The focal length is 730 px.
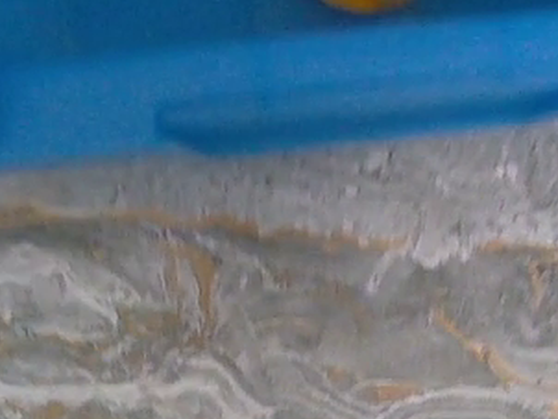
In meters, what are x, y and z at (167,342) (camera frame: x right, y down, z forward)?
(-0.026, 0.032, 0.172)

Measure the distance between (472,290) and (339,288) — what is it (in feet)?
0.106

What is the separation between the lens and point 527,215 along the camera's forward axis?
0.173 m

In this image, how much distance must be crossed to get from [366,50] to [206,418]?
0.099 meters

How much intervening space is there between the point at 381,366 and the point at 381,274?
22 millimetres

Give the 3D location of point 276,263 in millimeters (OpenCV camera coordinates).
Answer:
(-1, 13, 172)

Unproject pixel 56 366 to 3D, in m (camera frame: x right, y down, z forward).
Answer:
(-0.053, 0.038, 0.172)

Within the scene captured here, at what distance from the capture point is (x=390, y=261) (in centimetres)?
17.3

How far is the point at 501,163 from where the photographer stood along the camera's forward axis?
173 mm

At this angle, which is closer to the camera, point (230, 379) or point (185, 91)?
point (185, 91)

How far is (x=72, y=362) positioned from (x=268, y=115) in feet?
0.290

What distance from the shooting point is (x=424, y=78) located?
0.380 feet

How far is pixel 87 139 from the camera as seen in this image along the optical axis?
116 millimetres

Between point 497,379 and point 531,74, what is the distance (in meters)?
0.086

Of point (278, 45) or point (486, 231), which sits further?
point (486, 231)

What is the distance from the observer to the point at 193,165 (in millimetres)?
172

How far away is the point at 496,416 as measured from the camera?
0.173 metres

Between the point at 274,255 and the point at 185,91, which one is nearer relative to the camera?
the point at 185,91

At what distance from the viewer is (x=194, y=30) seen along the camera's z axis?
17.0 centimetres

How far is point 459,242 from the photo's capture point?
0.567 feet
